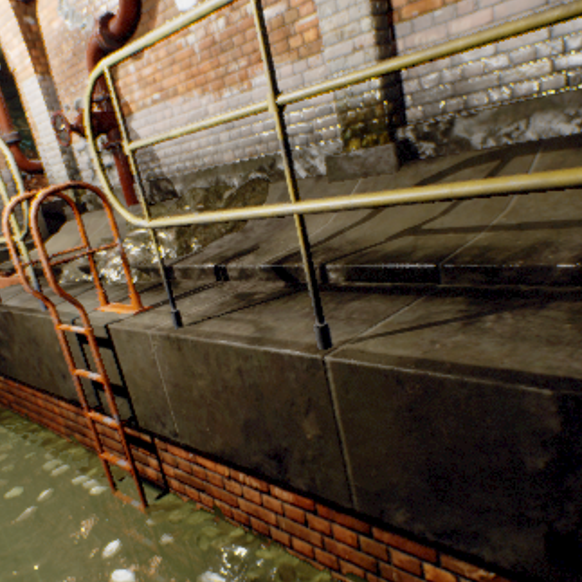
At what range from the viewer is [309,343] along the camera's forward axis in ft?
7.70

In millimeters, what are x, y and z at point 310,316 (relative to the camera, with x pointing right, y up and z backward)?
(83, -124, -2697)

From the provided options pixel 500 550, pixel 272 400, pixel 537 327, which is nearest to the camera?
pixel 500 550

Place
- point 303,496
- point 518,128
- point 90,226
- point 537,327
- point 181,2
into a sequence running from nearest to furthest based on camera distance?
point 537,327, point 303,496, point 518,128, point 181,2, point 90,226

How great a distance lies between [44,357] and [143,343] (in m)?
1.63

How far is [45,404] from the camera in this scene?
4868 millimetres

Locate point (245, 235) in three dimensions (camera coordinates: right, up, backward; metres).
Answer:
(-0.37, 0.42, -4.50)

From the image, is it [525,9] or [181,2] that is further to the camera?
[181,2]

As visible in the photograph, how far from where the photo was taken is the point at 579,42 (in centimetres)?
339

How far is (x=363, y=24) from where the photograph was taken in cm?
402

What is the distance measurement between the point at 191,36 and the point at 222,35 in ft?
1.40

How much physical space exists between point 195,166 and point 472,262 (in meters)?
4.00

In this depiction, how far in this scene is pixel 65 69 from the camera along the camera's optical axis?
7.09 metres

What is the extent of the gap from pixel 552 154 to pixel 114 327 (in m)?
2.66

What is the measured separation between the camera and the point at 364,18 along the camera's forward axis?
4000 mm

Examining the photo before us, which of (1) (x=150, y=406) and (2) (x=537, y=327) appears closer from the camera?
(2) (x=537, y=327)

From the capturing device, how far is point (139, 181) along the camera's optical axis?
2.77 m

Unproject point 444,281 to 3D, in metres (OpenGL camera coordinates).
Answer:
(0.70, 0.03, -2.73)

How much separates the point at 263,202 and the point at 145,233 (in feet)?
4.61

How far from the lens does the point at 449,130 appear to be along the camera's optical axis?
3.94m

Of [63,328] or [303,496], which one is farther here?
[63,328]

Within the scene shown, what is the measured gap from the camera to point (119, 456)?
408 cm

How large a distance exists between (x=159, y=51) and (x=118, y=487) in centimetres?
418
